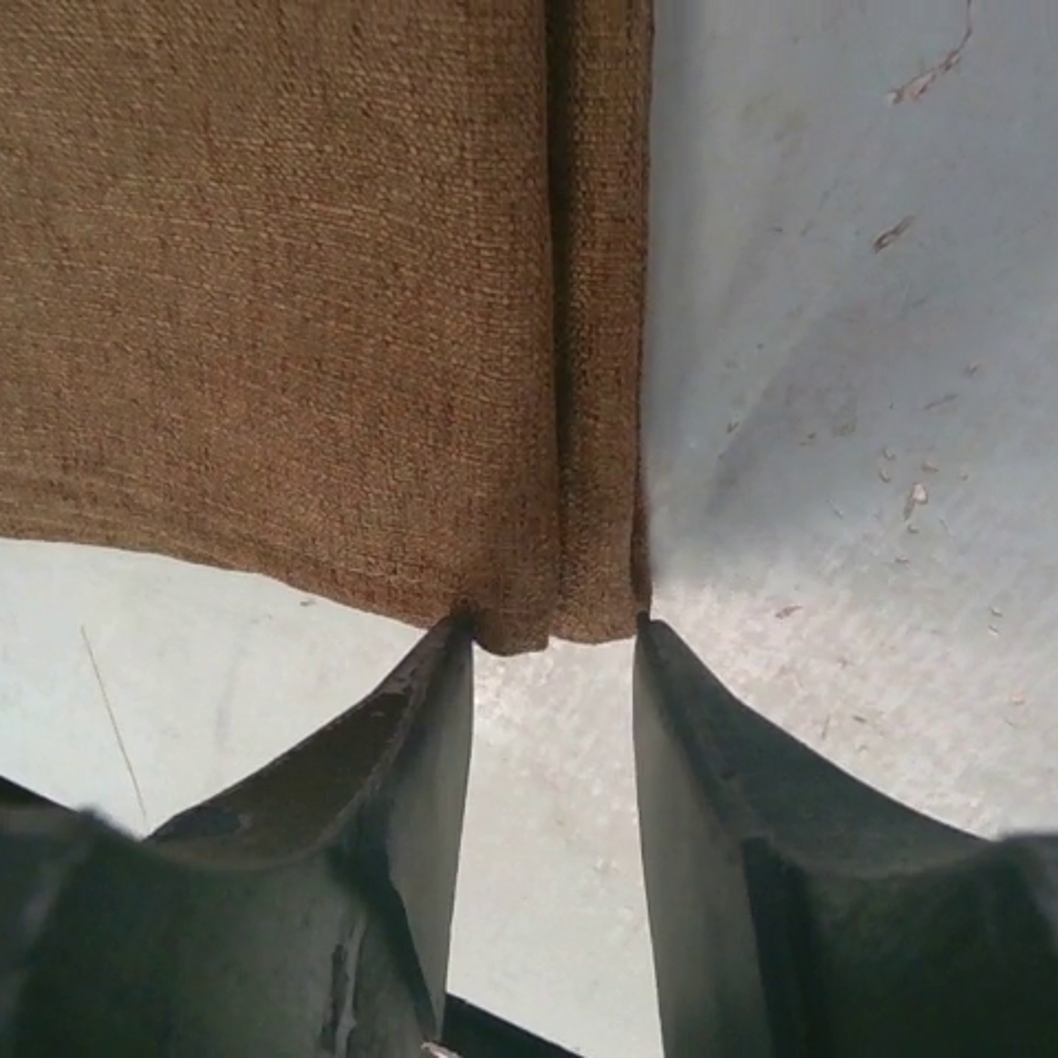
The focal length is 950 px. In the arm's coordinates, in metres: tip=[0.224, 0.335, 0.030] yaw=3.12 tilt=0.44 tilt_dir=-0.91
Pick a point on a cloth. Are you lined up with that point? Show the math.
Cloth: at (146, 276)
Going straight down, the gripper lands at: (569, 599)
Gap right in the picture ~ -0.069 m
Gap up in the picture ~ 0.049 m
Picture right, in the arm's axes = (cos(yaw), sin(yaw)) = (cos(3.12), sin(3.12)) = (-1.000, 0.022)
Picture up, in the arm's axes = (-sin(yaw), cos(yaw)) = (-0.022, -1.000)
Move = gap right * picture right + gap up * picture up = -0.069 * (-1.000, 0.022) + 0.049 * (-0.022, -1.000) = (0.068, -0.051) m
Goal = tip + move = (0.224, 0.335) + (0.068, -0.051) = (0.292, 0.284) m
Length of the move = sqrt(0.068**2 + (-0.051)**2) = 0.085 m
Lined up (within 0.02 m)? 0.085 >= 0.02, so no
